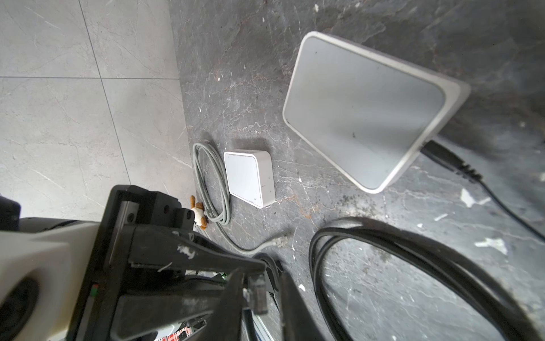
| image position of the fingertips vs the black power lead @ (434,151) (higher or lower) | lower |
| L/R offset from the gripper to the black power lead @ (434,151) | right 3.6 inches |
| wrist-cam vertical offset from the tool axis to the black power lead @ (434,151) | up 2.0 inches |
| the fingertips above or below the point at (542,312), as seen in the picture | above |
